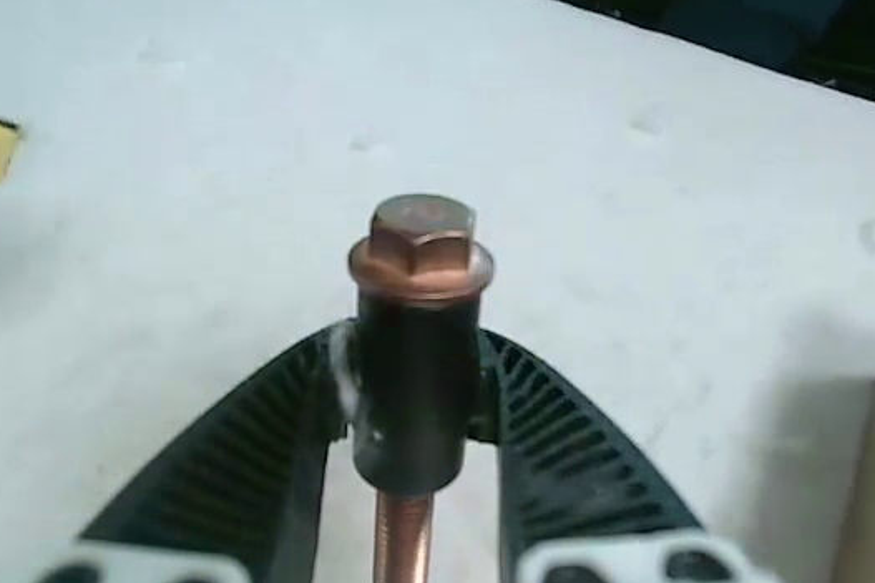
How much is the width of the smooth black cylindrical sleeve?
0.7 in.
